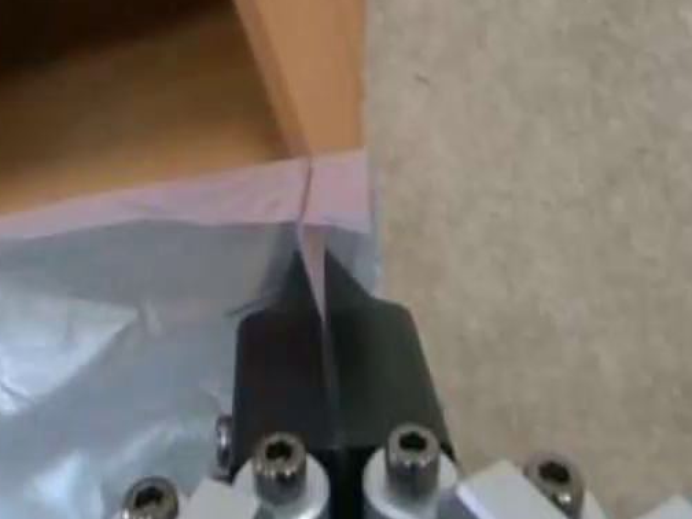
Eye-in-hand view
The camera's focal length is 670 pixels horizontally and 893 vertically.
Give me the depth of the surface at (284,453). Answer in centimeters. Return JSON. -> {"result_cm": 9.6}
Give me the depth of the surface at (530,146). Answer in centimeters. Return JSON. -> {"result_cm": 55.6}
Give me the depth of the surface at (471,309). Answer in centimeters. Return JSON. -> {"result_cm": 50.0}
Give me the depth of the surface at (155,8). Answer in centimeters. Return JSON. -> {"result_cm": 62.9}
Give me the depth of the surface at (397,62). Answer in centimeters. Return JSON. -> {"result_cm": 63.0}
Give me the depth of the surface at (24,110). Answer in centimeters. Return JSON. -> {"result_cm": 61.4}
Let me know the depth of the surface at (52,65). Answer in centimeters. Return JSON. -> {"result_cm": 63.3}
